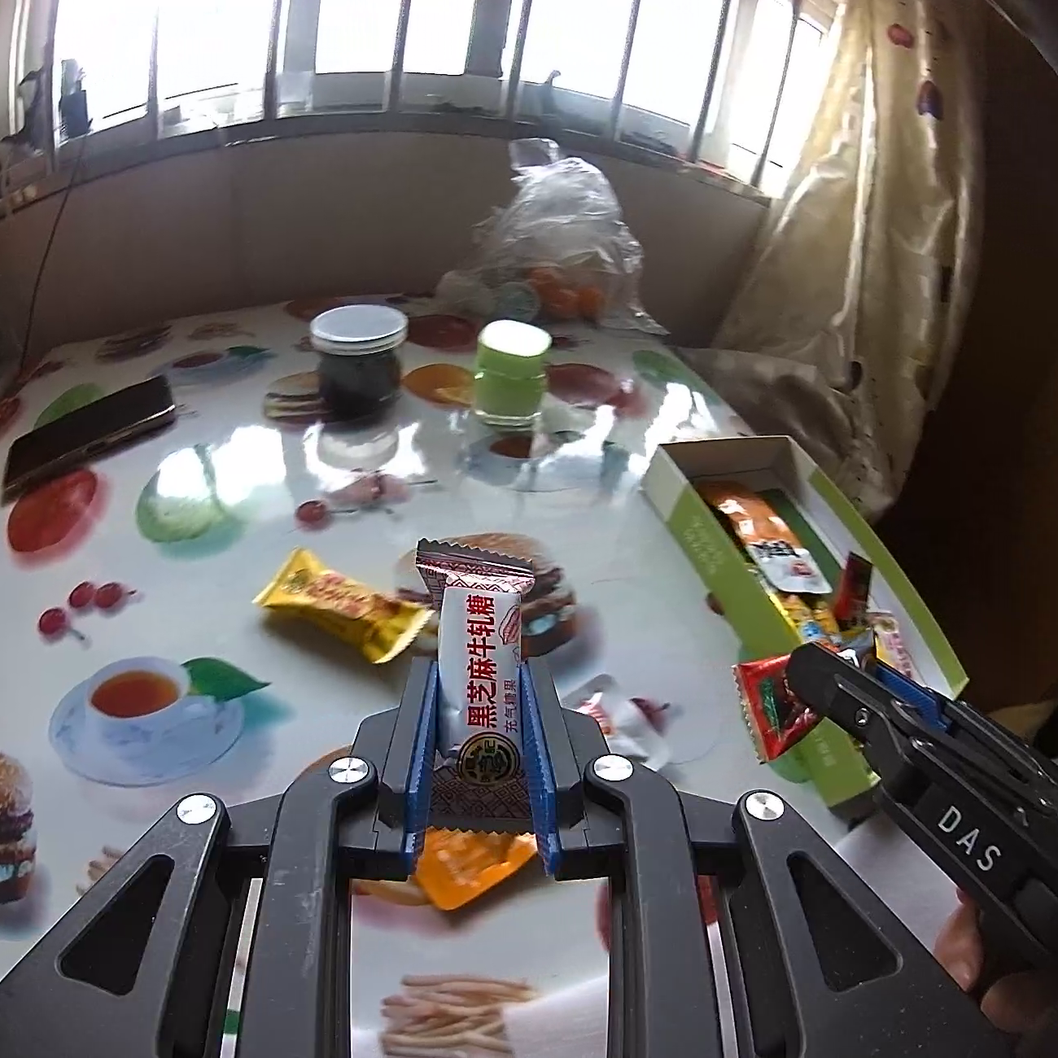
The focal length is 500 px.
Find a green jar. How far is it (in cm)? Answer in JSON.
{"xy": [512, 375], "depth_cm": 32.9}
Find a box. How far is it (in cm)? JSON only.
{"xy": [714, 562], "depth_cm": 26.7}
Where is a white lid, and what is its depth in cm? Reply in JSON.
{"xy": [359, 325], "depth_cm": 32.8}
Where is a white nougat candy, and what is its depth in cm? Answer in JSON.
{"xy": [478, 652], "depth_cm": 11.6}
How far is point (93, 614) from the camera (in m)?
0.215
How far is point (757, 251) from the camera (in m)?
0.588
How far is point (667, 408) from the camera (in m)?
0.411
